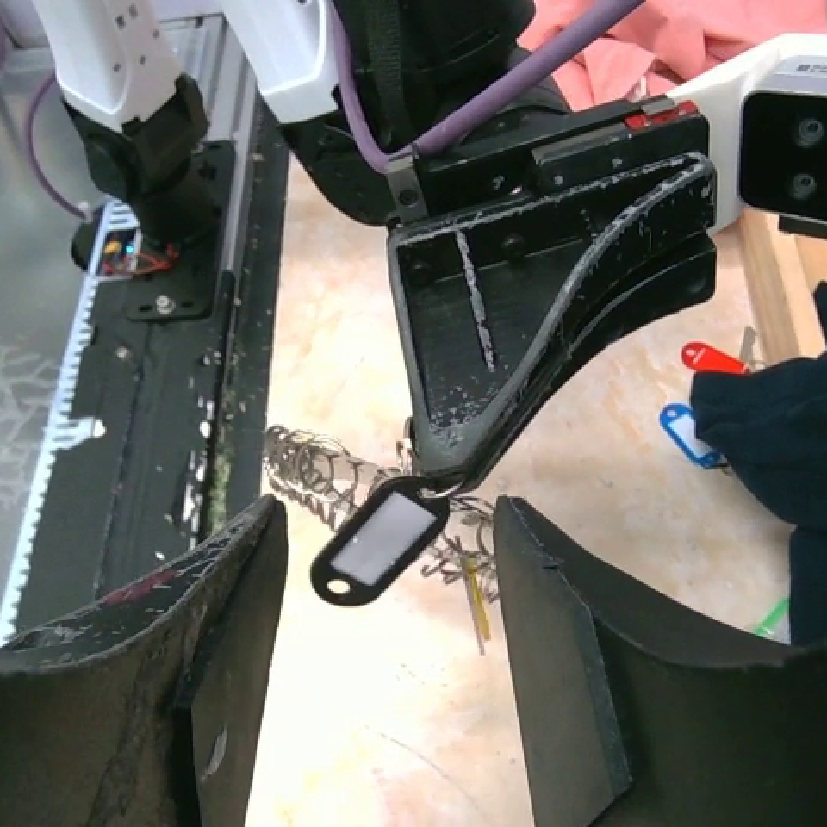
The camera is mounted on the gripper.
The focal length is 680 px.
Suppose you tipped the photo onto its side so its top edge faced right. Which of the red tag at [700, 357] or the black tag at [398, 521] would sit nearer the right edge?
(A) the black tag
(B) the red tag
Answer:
B
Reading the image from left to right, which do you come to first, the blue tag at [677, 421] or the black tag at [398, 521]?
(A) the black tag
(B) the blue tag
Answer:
A
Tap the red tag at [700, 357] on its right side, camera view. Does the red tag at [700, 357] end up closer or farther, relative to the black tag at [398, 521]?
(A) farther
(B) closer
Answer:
B
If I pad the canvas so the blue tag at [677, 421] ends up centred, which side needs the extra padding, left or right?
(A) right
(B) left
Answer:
A
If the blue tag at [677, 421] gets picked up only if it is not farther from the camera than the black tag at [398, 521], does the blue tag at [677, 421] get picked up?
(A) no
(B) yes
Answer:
A
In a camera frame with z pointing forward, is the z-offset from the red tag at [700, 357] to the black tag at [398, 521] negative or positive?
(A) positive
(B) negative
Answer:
B
